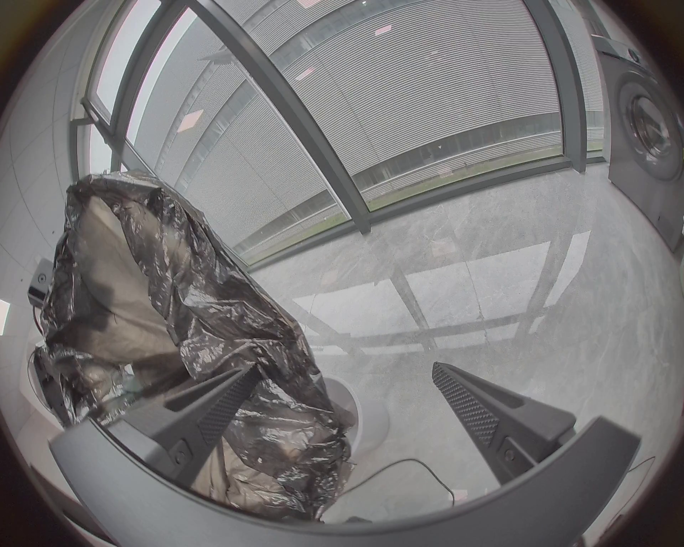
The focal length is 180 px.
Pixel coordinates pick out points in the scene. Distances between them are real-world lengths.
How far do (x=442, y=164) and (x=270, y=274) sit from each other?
1548mm

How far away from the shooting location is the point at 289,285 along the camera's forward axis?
1.289 m

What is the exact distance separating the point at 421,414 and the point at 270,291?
1.267 m

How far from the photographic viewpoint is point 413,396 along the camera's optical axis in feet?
1.603

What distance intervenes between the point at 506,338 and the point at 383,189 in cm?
100.2

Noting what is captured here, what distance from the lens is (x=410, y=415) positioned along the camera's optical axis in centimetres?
45.7

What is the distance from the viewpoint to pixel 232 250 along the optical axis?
5.811 feet

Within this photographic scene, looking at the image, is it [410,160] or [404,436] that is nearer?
[404,436]

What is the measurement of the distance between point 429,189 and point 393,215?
0.917 ft

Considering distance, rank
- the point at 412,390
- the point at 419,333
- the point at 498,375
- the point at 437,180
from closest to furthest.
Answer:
the point at 498,375 → the point at 412,390 → the point at 419,333 → the point at 437,180

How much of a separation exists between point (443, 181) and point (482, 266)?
2.064ft

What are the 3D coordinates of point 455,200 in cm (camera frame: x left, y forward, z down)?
(-65.6, 91.0, -42.4)

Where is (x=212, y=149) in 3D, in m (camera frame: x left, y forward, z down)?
(0.892, 0.957, -0.859)

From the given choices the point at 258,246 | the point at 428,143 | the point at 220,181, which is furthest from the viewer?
the point at 258,246

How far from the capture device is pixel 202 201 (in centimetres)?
131.5

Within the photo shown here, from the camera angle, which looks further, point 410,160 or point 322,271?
point 322,271

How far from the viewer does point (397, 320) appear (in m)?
0.686

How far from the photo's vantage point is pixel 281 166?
3.369ft

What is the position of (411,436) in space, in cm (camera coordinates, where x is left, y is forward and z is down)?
(-20.6, 41.1, 47.8)

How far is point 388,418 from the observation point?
0.481 metres

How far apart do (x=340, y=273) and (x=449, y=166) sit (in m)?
0.899

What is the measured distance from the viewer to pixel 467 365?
453 millimetres

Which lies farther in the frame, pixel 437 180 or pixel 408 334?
pixel 437 180
